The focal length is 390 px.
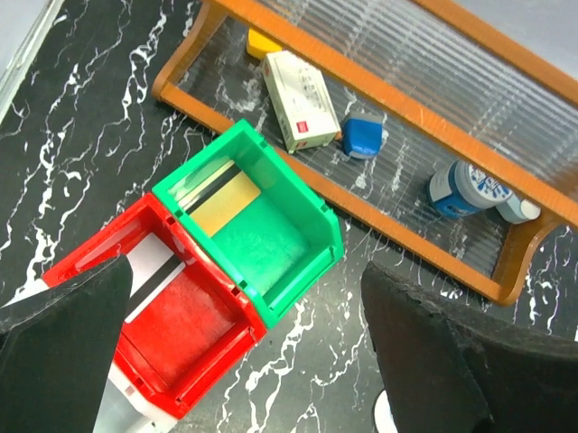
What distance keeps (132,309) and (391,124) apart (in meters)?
0.399

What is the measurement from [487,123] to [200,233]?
287 mm

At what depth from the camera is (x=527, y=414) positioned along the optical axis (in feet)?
0.212

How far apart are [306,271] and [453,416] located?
328mm

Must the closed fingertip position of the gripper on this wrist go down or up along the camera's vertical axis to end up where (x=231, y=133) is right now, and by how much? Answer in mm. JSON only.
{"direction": "up", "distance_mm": 103}

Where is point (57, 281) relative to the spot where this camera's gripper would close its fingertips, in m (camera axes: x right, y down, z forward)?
(-0.181, 0.037, 0.166)

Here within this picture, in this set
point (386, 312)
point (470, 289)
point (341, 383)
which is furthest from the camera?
point (470, 289)

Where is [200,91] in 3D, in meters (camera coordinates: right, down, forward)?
(-0.109, -0.154, 0.474)

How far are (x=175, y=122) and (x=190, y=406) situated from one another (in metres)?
0.313

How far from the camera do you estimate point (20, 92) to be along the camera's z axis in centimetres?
41.6

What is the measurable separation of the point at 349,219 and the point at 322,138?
0.105 meters

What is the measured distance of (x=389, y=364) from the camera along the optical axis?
12.2 centimetres

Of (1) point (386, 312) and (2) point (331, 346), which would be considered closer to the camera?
(1) point (386, 312)

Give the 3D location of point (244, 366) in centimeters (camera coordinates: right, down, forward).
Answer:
(-4.9, 16.2, 41.6)

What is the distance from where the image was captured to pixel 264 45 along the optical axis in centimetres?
47.8

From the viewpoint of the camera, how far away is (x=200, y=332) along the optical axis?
41.0cm

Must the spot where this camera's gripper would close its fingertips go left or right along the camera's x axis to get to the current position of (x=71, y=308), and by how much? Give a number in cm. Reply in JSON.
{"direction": "left", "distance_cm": 3.9}

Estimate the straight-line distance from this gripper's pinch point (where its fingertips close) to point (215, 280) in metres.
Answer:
0.221

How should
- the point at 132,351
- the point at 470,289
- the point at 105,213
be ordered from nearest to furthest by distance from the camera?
the point at 132,351
the point at 105,213
the point at 470,289

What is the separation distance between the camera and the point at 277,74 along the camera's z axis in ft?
1.476

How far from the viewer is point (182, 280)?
41.6 cm

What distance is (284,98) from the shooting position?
44.4 centimetres

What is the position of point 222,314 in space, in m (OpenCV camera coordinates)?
(-0.073, 0.106, 0.418)

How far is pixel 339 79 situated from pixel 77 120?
11.72 inches

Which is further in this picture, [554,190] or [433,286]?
[433,286]

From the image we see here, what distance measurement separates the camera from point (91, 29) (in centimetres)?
45.7

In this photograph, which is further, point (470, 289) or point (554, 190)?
point (470, 289)
